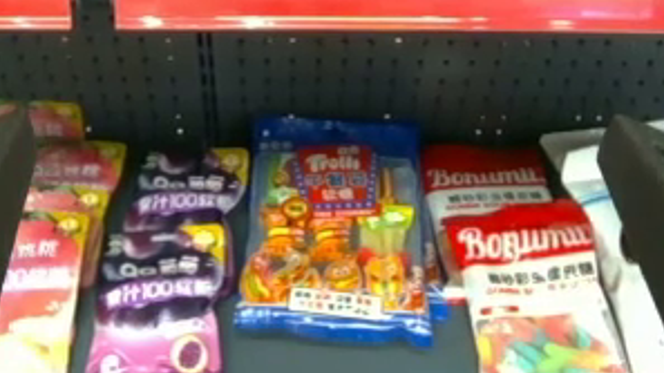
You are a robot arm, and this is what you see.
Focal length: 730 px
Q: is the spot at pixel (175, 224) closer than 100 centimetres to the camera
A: yes
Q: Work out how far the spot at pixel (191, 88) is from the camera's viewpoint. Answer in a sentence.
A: The spot at pixel (191, 88) sits about 74.5 centimetres away.
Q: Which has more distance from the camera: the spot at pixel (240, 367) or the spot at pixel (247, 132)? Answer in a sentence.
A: It's the spot at pixel (247, 132).
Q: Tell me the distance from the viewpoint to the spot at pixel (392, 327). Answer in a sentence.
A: It's roughly 61.3 centimetres from the lens.
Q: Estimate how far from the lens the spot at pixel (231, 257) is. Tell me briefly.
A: Depth: 66.4 centimetres.
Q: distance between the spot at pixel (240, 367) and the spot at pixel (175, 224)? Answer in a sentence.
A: That's roughly 15.5 centimetres.
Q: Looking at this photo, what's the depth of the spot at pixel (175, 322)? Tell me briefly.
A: 61.1 centimetres, roughly.
